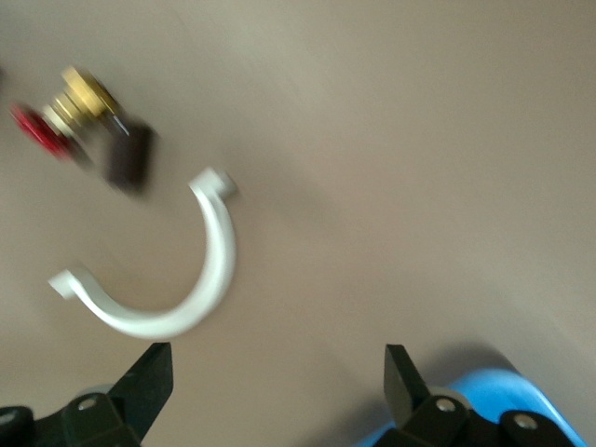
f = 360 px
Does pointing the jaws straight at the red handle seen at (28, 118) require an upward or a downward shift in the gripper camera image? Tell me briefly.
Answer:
That's a move up.
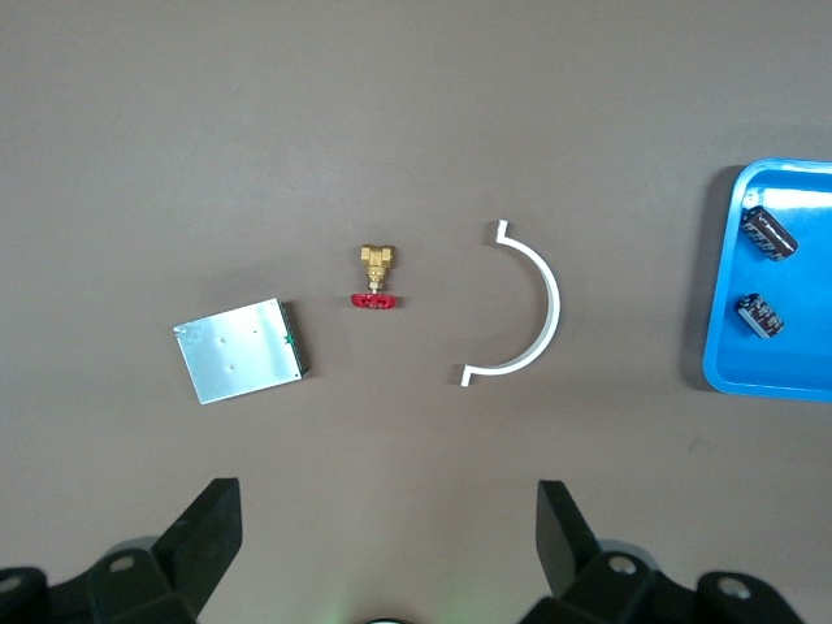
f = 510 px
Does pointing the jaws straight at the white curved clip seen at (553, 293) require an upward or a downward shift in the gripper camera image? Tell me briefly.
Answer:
That's a move up.
